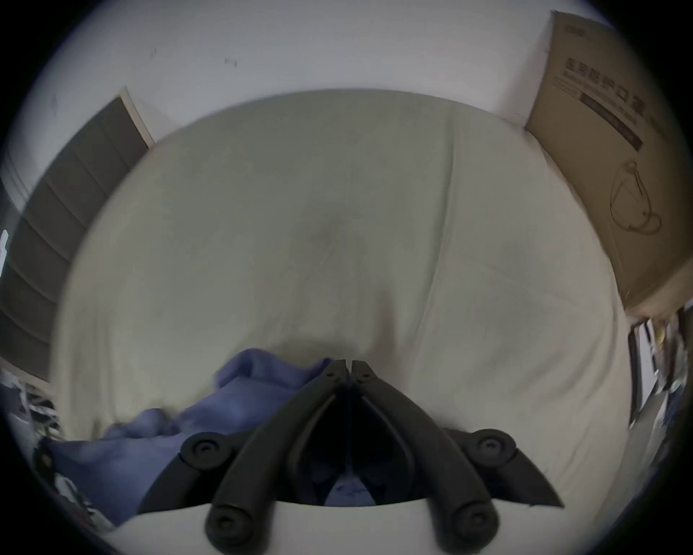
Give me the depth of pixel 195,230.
18.7 cm
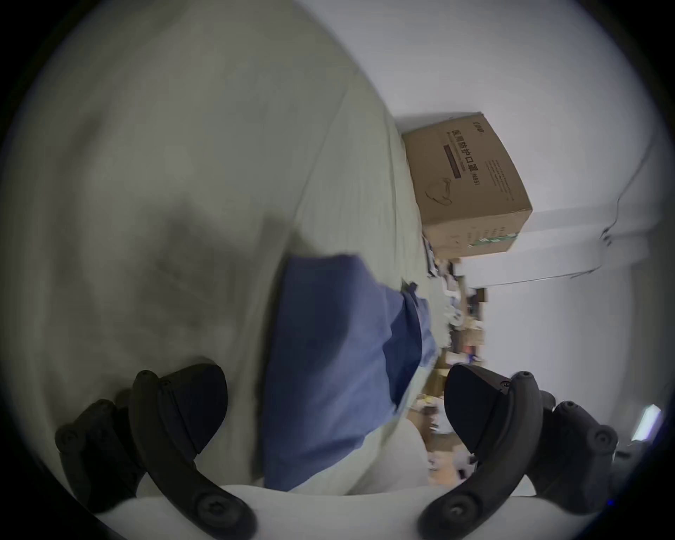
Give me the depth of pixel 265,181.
11.9 cm
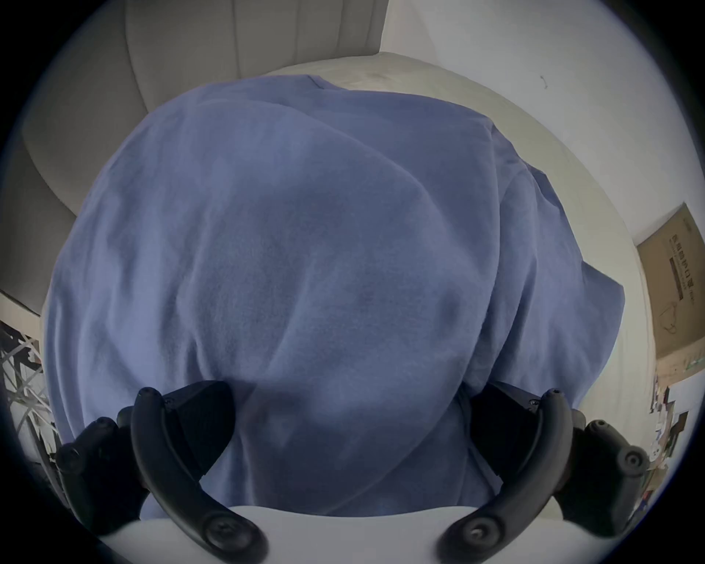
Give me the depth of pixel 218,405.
6.5 cm
